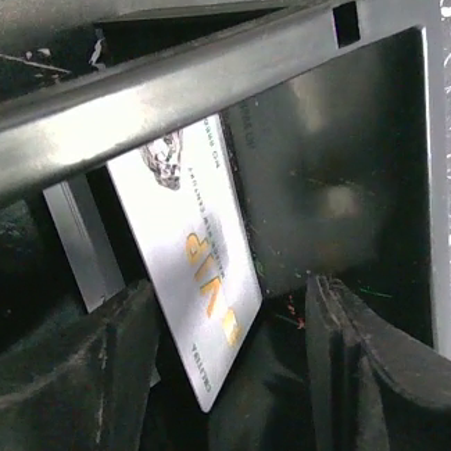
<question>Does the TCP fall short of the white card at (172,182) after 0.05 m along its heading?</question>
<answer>Nope</answer>
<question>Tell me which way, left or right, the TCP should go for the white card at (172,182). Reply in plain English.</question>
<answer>The white card at (172,182) lies to the gripper's left.</answer>
